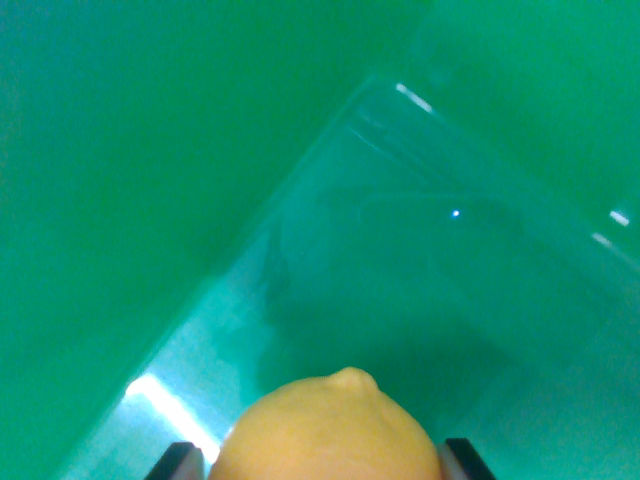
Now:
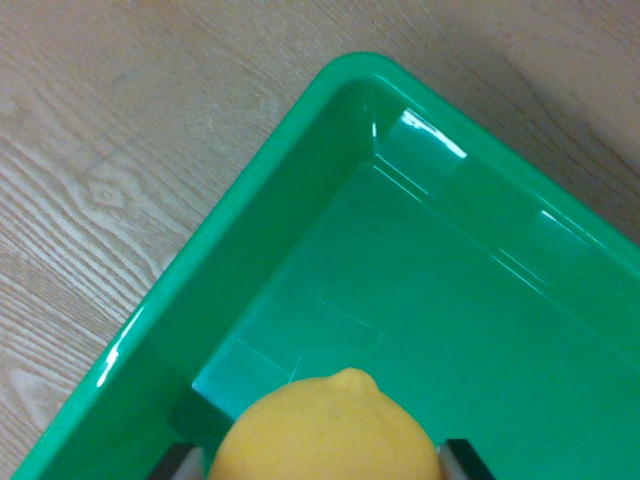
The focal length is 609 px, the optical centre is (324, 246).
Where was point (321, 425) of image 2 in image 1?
moved
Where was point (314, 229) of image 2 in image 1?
[254, 235]
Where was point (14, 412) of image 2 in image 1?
out of view
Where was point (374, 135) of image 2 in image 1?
out of view
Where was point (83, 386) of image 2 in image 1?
out of view
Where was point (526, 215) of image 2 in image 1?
out of view
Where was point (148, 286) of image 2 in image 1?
out of view
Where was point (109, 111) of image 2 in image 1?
out of view
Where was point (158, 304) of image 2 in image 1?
out of view
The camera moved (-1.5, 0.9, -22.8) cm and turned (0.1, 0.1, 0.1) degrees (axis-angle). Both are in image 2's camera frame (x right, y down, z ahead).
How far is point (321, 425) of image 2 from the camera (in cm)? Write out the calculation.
Match in image 1: it moved, so can't triangulate
Depth ≈ 12.2 cm
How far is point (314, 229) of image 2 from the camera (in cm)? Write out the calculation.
Match in image 1: (254, 235)
Lens distortion: small
Corrected for the turn = (254, 235) rotated by (-0.1, -0.1, -0.1) degrees = (253, 236)
Parallax in x = 253 − 314 = -61 px
Pixels from centre = 253 − 324 = -71 px
Depth = (focal length × move right − pixels from centre × move ahead) ÷ parallax = (609 × (-1.5) − (-71) × (-22.8)) ÷ (-61) = (-913.5 − 1618.8) ÷ (-61) = -2532.3 ÷ (-61) = 41.5 cm
